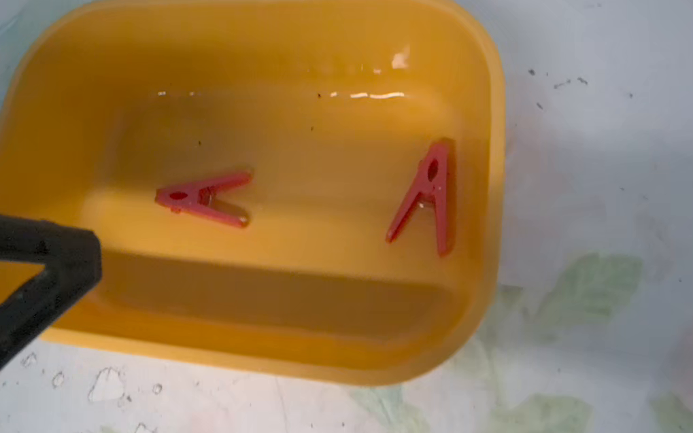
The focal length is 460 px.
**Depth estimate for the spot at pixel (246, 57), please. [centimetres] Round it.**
Roughly 27 centimetres.

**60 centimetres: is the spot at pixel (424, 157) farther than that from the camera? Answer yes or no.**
No

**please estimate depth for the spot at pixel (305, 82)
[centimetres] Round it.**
28 centimetres.

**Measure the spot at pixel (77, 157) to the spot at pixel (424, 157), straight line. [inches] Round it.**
Approximately 8 inches.

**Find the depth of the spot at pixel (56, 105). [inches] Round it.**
The depth is 10 inches.

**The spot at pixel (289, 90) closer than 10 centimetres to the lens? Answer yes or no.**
No

